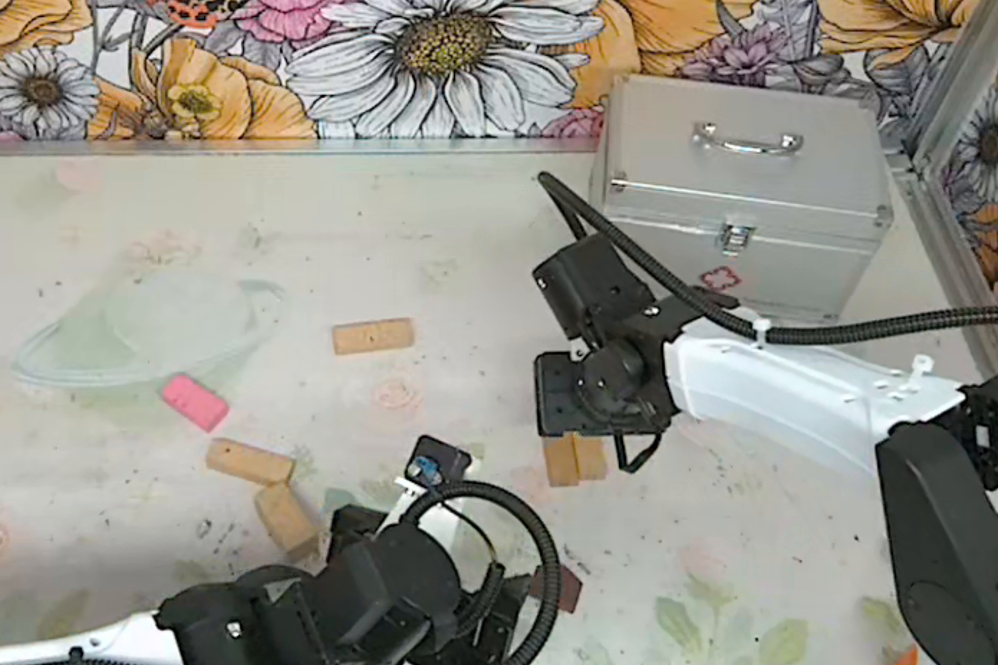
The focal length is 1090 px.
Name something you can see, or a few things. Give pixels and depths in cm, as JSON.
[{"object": "natural block behind yellow", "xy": [364, 336], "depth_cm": 105.9}]
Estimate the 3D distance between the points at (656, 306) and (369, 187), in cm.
53.8
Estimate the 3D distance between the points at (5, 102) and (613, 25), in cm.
67.9
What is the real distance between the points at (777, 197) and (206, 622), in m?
0.67
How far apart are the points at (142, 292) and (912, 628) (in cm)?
77.4
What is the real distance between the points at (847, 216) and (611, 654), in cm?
43.6
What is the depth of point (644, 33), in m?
1.16
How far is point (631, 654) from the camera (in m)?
0.88
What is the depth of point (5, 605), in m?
0.91
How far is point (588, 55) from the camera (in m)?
1.18
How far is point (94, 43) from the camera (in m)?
1.17
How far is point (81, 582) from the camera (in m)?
0.92
